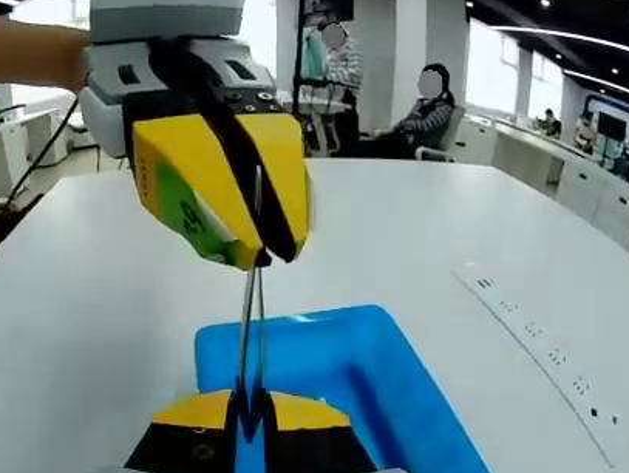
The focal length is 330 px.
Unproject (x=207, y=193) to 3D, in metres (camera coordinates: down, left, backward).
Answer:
(-0.010, 0.024, -0.071)

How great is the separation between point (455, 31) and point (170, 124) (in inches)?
182.90

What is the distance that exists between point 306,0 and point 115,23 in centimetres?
192.3

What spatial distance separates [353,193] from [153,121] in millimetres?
477

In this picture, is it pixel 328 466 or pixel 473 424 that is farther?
pixel 473 424

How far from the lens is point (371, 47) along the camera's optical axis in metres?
4.128

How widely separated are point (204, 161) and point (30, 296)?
30.3 cm

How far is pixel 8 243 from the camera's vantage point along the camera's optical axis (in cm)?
29.7

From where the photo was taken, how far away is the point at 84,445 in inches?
5.07

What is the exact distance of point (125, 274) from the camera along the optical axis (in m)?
0.286

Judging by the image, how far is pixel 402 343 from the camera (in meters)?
0.183

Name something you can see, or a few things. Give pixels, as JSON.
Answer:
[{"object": "tweezers", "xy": [252, 317]}]

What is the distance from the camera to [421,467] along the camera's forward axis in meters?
0.145

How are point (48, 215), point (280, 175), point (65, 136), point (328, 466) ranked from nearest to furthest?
1. point (328, 466)
2. point (280, 175)
3. point (48, 215)
4. point (65, 136)

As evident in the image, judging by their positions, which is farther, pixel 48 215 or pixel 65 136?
pixel 65 136

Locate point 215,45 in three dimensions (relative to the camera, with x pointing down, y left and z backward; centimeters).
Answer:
(-9.2, 4.3, -13.1)

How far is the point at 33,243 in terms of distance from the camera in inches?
12.10

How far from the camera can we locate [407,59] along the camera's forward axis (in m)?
3.736
